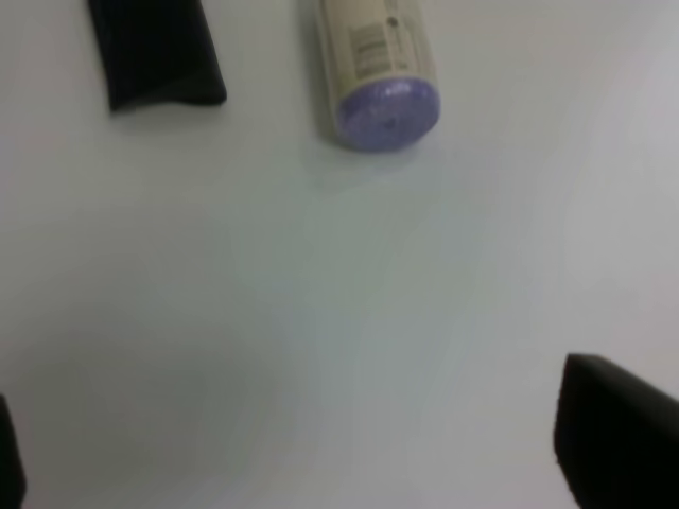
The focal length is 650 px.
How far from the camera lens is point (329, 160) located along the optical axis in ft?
1.330

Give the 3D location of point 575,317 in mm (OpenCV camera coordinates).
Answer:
(130, 28, 371)

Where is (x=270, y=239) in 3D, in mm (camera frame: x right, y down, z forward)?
(-45, -17, 386)

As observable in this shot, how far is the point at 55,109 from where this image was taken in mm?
414

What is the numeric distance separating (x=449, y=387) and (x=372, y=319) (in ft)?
0.184

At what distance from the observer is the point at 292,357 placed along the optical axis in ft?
1.184

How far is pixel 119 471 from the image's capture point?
33.9 centimetres

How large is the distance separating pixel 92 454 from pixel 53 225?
0.137 m

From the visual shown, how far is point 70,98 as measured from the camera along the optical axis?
41.7 cm

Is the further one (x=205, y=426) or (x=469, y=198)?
(x=469, y=198)

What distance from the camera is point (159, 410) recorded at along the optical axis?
13.79 inches

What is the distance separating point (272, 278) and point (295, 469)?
107 mm

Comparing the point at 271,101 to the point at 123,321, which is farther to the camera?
the point at 271,101

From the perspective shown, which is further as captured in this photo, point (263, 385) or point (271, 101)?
point (271, 101)

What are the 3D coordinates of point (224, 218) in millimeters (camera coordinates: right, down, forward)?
(-73, -29, 391)

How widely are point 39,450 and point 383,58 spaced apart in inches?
10.83

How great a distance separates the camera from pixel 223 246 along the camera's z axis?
1.261 ft

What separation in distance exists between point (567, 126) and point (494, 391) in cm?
17.8

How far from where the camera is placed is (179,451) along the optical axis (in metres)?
0.343

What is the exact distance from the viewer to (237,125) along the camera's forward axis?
41.3cm

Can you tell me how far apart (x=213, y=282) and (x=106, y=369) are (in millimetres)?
74
